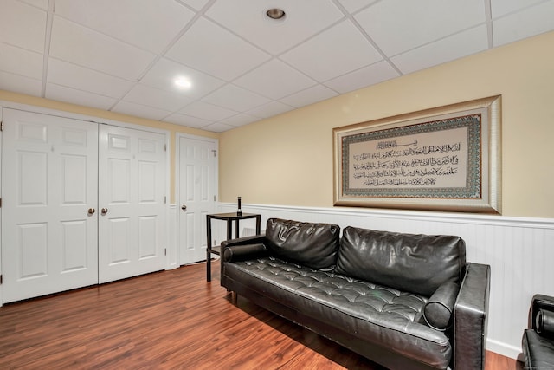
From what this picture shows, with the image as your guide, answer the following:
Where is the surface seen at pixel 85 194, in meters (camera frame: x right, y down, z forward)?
(-2.49, 0.12, 3.19)

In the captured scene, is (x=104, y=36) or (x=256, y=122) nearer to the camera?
(x=104, y=36)

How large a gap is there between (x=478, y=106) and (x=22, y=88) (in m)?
4.39

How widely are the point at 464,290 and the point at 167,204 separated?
12.4 feet

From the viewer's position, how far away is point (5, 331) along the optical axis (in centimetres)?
218

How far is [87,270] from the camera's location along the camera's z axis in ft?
10.5

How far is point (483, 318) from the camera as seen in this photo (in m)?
1.26

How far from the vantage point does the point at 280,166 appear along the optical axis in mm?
3561

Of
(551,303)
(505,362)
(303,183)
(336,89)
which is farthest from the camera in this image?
(303,183)

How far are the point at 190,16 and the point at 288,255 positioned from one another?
91.0 inches

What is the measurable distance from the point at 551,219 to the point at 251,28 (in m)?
2.43

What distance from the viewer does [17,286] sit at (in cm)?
275

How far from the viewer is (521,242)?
1.78 m

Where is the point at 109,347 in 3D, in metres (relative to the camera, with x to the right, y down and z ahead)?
(-1.34, 1.30, 1.96)

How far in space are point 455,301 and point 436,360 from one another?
34 cm

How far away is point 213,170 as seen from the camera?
4543 millimetres

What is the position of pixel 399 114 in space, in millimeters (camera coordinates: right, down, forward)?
(1191, -682, 2387)

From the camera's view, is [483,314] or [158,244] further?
[158,244]

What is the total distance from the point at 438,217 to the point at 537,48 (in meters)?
1.38

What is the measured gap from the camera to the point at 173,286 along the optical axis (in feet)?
10.5

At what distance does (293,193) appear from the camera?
3385 millimetres

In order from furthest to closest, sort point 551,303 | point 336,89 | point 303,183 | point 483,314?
1. point 303,183
2. point 336,89
3. point 551,303
4. point 483,314

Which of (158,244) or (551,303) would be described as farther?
(158,244)
